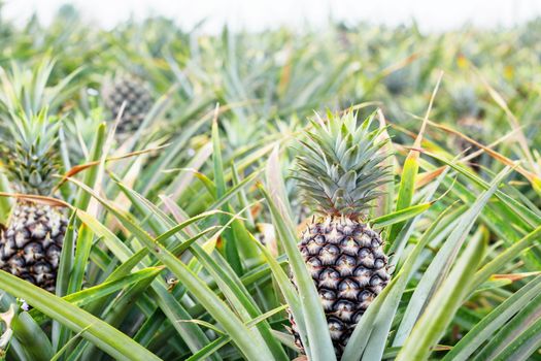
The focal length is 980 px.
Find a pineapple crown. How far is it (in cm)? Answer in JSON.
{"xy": [341, 165], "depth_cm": 122.9}
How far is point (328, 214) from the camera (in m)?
1.26
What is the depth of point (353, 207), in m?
1.25
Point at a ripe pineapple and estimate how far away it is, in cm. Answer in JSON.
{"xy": [343, 220], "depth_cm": 125.1}
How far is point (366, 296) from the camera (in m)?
1.22
